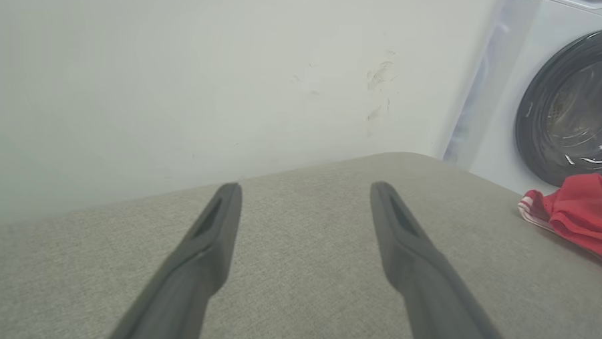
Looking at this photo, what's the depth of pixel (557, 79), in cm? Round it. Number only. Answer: 88
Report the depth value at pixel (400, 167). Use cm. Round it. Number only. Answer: 52
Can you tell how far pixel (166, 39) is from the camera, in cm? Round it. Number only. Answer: 43
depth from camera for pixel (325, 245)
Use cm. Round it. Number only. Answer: 28
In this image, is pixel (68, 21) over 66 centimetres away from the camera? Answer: no
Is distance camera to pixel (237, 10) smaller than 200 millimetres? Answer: no
